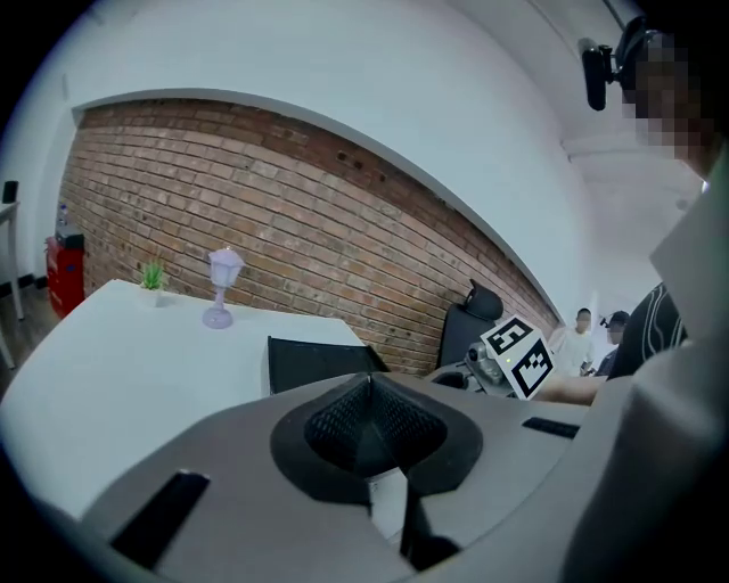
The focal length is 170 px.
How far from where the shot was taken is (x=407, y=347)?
0.943m

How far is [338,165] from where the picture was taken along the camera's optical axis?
0.593 metres

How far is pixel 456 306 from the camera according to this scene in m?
0.707

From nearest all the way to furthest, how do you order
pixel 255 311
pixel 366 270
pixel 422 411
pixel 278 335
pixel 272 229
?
pixel 422 411
pixel 278 335
pixel 255 311
pixel 272 229
pixel 366 270

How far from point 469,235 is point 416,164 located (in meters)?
0.510

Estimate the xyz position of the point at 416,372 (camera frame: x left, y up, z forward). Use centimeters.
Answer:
(-33.4, -53.5, 103.2)

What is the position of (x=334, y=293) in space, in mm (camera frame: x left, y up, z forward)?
(134, -11, 744)

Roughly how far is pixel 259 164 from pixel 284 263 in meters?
0.413

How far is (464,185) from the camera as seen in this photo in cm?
60.4

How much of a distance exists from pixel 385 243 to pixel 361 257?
0.410 ft

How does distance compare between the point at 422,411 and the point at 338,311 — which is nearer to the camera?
the point at 422,411

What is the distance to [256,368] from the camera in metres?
0.292

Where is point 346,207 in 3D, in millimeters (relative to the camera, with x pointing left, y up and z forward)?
(73, 336, 653)

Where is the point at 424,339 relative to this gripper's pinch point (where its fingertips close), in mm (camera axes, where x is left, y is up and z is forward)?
(-340, -236, 849)

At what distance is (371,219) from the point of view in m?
0.691

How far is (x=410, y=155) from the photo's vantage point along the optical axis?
20.49 inches

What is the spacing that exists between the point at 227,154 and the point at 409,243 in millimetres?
870

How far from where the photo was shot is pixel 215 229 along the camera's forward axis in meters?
0.542

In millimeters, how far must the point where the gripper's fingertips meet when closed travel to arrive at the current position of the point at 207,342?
379

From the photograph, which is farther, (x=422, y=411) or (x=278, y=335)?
(x=278, y=335)

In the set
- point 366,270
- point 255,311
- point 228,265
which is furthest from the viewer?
point 366,270

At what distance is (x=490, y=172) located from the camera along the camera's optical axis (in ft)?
2.018

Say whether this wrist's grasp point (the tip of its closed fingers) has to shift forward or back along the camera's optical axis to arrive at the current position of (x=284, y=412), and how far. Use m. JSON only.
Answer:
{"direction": "back", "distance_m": 0.053}

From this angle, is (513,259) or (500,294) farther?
(500,294)

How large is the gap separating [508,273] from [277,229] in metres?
1.418

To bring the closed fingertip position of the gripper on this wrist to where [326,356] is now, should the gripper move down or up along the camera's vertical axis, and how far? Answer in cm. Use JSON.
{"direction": "down", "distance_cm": 7.9}

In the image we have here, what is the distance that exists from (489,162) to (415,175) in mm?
411
